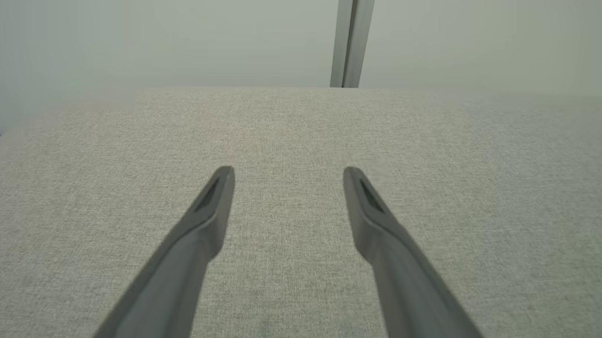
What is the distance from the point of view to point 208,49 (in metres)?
0.644

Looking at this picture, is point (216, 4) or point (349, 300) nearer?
point (349, 300)

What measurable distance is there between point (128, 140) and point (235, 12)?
457mm

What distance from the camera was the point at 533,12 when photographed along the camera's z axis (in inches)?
25.85

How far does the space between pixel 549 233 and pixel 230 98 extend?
36.8cm

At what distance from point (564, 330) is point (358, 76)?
0.654m

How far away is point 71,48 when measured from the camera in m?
0.605

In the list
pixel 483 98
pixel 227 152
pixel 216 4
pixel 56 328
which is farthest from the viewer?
pixel 216 4

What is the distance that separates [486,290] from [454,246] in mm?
33

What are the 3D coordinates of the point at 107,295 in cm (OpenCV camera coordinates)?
(-12.1, 8.0, 16.4)

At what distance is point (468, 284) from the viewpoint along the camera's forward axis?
184mm

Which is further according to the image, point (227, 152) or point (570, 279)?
point (227, 152)

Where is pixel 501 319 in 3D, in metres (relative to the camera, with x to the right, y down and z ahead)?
(0.120, 0.090, 0.170)

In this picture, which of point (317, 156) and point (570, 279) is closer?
point (570, 279)

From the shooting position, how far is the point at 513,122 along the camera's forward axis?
0.348 metres

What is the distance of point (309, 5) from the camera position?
2.000 feet

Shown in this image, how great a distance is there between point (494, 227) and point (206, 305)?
21.5 cm

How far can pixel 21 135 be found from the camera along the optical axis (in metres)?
0.302

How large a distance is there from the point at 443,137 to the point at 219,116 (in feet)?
0.846

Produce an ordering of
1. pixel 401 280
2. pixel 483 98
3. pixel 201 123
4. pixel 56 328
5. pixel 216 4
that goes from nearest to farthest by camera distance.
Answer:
pixel 401 280, pixel 56 328, pixel 201 123, pixel 483 98, pixel 216 4

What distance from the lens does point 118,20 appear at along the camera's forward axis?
0.582m

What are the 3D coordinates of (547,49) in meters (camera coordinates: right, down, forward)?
(0.635, -0.309, 0.713)

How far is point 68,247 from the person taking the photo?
0.185m
